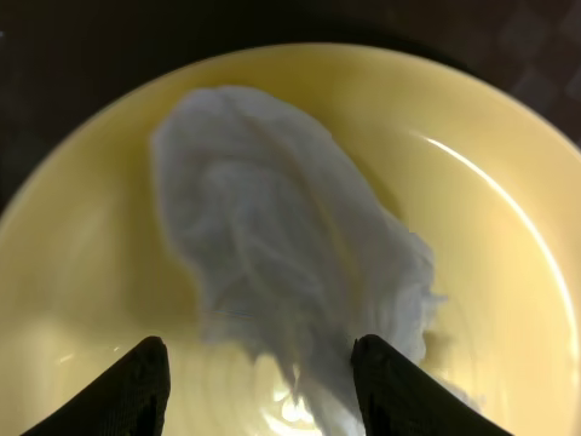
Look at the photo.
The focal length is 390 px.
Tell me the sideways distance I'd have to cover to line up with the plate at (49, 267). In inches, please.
2.1 in left
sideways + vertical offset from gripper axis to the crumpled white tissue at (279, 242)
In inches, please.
0.3 in right; 0.9 in up
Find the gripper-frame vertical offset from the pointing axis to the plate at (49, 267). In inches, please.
0.6 in up
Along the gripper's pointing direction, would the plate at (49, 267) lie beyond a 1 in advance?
no
